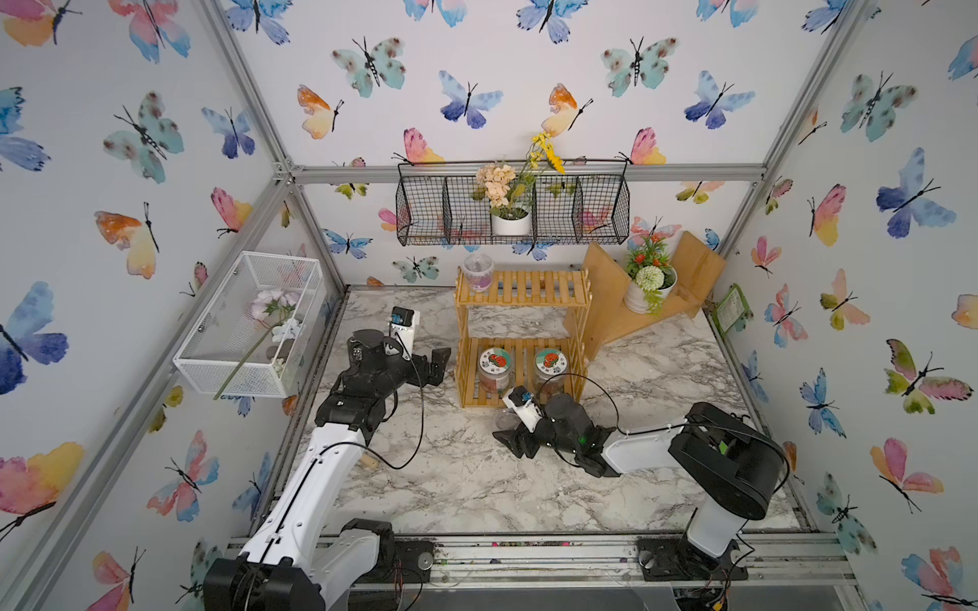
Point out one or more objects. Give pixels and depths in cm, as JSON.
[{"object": "purple seed jar", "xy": [478, 267], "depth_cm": 80.7}, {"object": "yellow artificial flower", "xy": [542, 144], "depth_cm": 83.4}, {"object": "green framed small board", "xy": [734, 306], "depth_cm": 112.5}, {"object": "pink artificial flower stem", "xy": [273, 306], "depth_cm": 75.9}, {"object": "potted red green flowers", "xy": [649, 266], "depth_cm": 96.1}, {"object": "wooden corner shelf", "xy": [602, 315], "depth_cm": 96.2}]
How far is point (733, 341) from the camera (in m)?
1.16
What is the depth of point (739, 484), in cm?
46.3
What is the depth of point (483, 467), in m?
0.87
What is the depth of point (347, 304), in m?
1.20
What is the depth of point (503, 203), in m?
0.85
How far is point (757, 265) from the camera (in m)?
1.02
